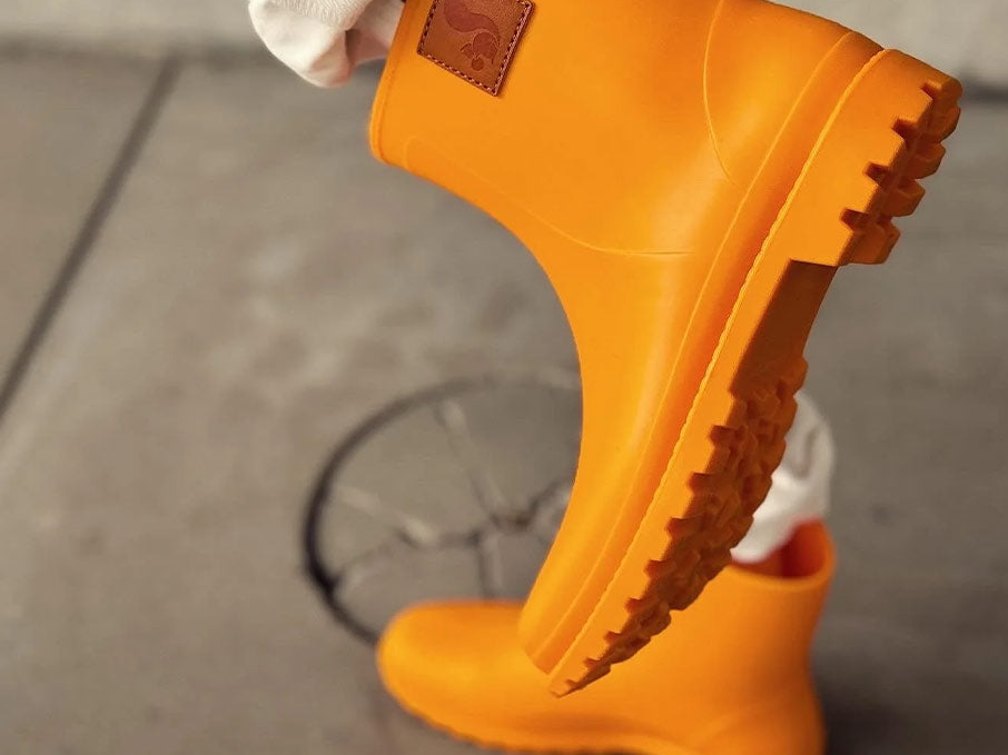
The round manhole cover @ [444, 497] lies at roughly 48.1 inches from the camera.
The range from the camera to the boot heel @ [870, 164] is 29.7 inches.
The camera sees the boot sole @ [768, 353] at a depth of 31.6 inches.
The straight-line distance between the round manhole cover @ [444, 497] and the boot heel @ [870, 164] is 20.7 inches.
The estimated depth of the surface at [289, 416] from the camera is 50.6 inches.
